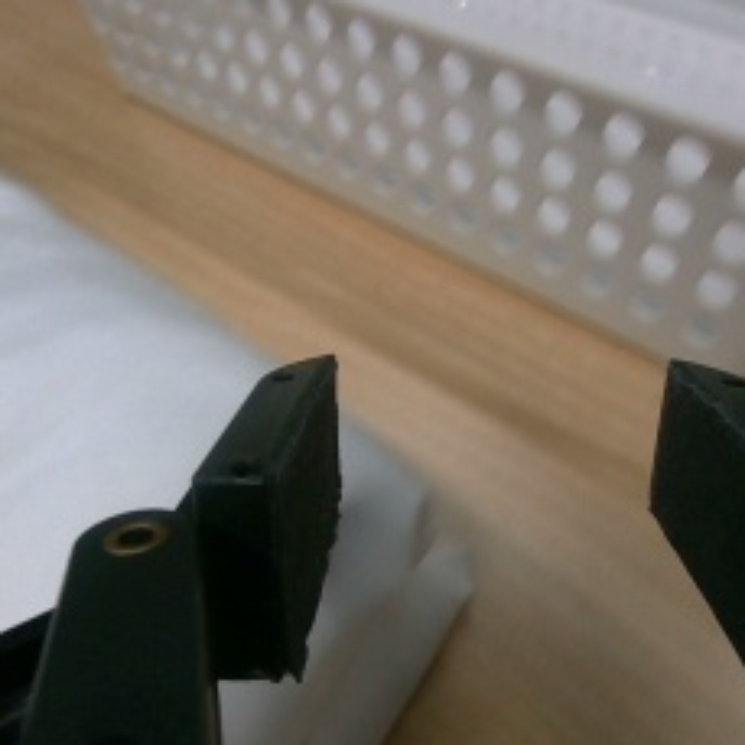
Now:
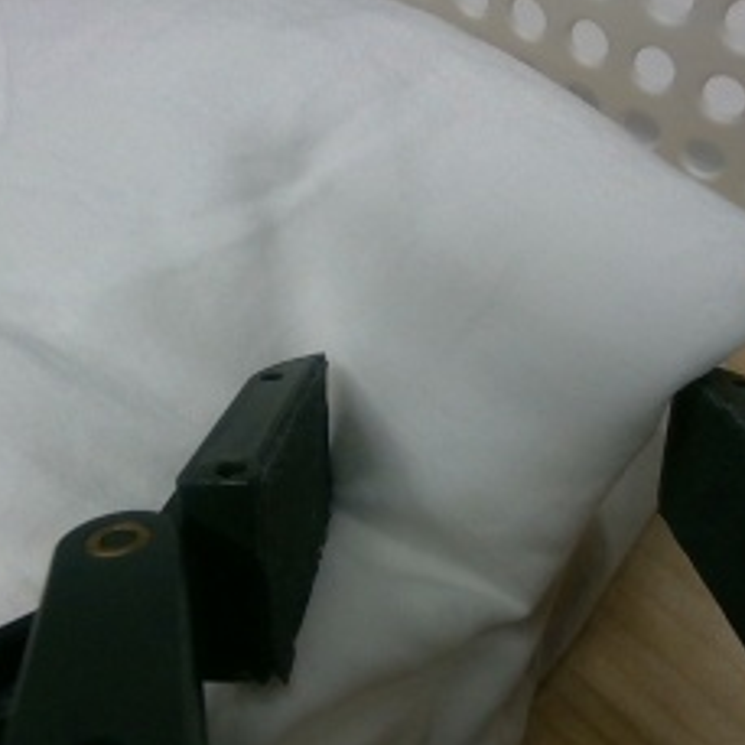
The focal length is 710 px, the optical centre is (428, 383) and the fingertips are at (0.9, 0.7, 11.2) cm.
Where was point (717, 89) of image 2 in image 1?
[590, 233]
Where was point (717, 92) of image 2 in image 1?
[590, 235]
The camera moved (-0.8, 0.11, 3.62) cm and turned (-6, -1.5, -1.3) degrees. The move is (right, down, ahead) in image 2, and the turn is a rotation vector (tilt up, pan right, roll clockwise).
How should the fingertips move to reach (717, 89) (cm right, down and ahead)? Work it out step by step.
In image 1: (590, 233)
Lens distortion: small
Corrected for the turn = (590, 233) rotated by (6, 1.5, 1.3) degrees = (619, 156)
Shift in x = 619 - 717 = -98 px
Pixels from centre = 619 - 428 = 191 px
Depth = (focal length * move right - pixels from centre * move ahead) / shift = (710 * (-0.8) - 191 * 3.62) / (-98) = (-568 - 691.42) / (-98) = -1259.42 / (-98) = 12.9 cm
Right of the camera = (x - centre x) * depth / focal length = (717 - 428) * 12.9 / 710 = 5.3 cm
Down from the camera = (y - centre y) * depth / focal length = (89 - 383) * 12.9 / 710 = -5.3 cm
Offset = (right, down, depth) - fingertips = (5.3, -5.3, 12.9) - (0.9, 0.7, 11.2) = (4.4, -6.0, 1.7) cm
Would the fingertips close on that exact spot? no
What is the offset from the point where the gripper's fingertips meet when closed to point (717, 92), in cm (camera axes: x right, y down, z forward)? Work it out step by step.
In image 1: (590, 235)
Lens distortion: small
Corrected for the turn = (590, 235) rotated by (6, 1.5, 1.3) degrees = (619, 158)
Shift in x = 619 - 717 = -98 px
Pixels from centre = 619 - 428 = 191 px
Depth = (focal length * move right - pixels from centre * move ahead) / shift = (710 * (-0.8) - 191 * 3.62) / (-98) = (-568 - 691.42) / (-98) = -1259.42 / (-98) = 12.9 cm
Right of the camera = (x - centre x) * depth / focal length = (717 - 428) * 12.9 / 710 = 5.3 cm
Down from the camera = (y - centre y) * depth / focal length = (92 - 383) * 12.9 / 710 = -5.3 cm
Offset = (right, down, depth) - fingertips = (5.3, -5.3, 12.9) - (0.9, 0.7, 11.2) = (4.4, -6.0, 1.7) cm
Would the fingertips close on that exact spot? no
